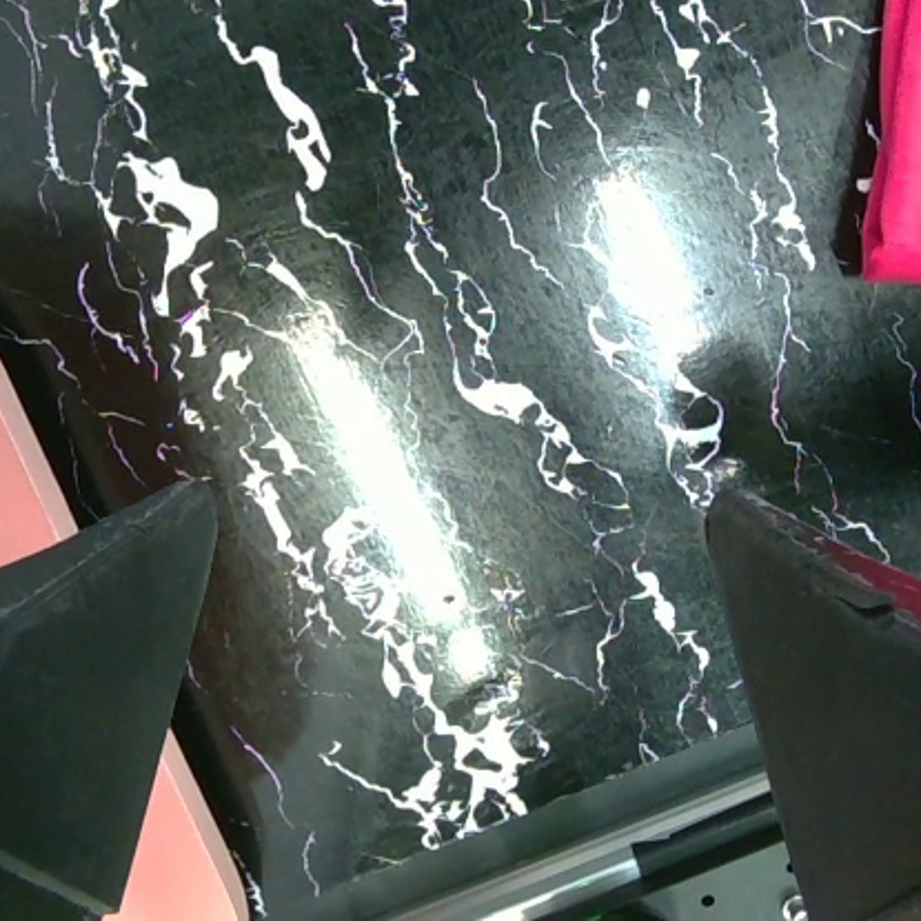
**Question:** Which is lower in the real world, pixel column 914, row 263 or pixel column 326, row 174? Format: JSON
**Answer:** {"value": "pixel column 326, row 174"}

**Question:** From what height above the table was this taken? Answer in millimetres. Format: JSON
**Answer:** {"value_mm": 326}

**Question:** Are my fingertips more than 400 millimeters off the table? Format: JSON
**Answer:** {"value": false}

